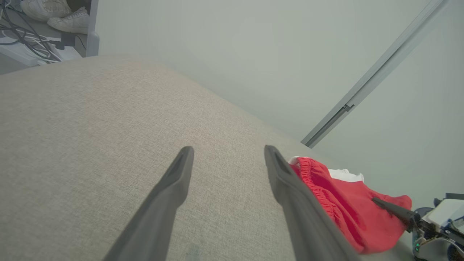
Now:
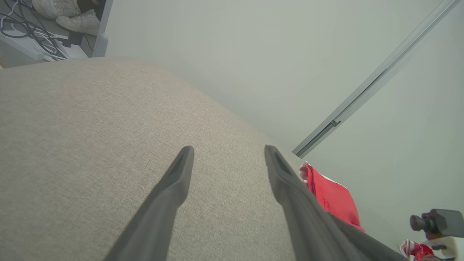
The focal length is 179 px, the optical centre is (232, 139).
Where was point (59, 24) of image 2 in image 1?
[51, 26]
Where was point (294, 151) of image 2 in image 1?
[303, 141]
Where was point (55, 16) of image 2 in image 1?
[46, 18]
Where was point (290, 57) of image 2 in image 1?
[294, 38]
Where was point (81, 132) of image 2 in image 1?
[54, 151]
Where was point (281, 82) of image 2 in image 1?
[286, 67]
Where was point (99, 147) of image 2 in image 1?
[75, 167]
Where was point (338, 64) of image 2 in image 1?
[348, 42]
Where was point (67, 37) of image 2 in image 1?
[60, 38]
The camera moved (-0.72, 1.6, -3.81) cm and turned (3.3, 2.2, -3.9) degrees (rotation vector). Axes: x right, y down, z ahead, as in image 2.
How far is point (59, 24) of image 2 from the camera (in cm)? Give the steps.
In image 1: (51, 26)
Lens distortion: too large to triangulate
Estimated depth ≈ 103.9 cm
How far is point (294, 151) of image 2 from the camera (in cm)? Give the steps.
In image 1: (303, 141)
Lens distortion: small
Corrected for the turn = (303, 141) rotated by (-3.3, -2.2, 3.9) degrees = (295, 156)
Shift in y = 156 − 151 = 5 px, too small to triangulate
Estimated depth ≈ 84.2 cm
